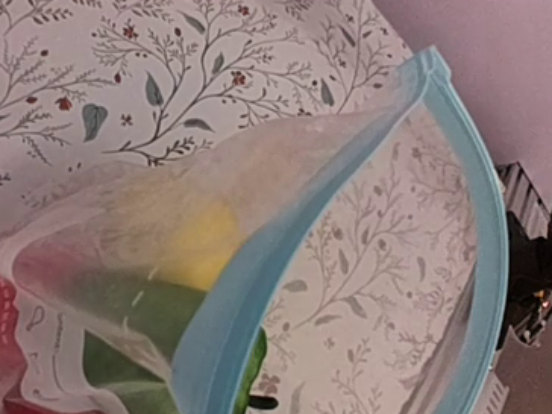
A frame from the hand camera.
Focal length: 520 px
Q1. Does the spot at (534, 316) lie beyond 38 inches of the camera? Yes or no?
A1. no

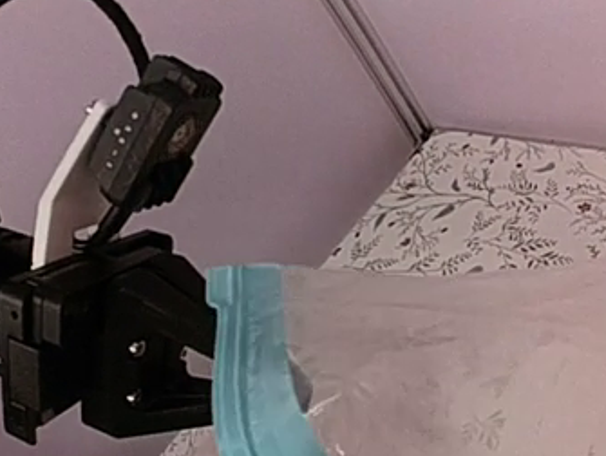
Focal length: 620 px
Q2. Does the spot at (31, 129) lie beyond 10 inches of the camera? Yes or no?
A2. yes

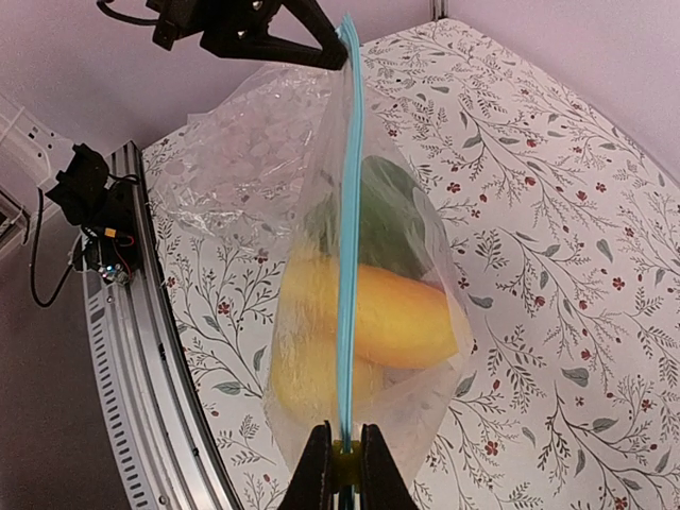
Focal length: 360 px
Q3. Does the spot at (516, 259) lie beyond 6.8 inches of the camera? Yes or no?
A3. yes

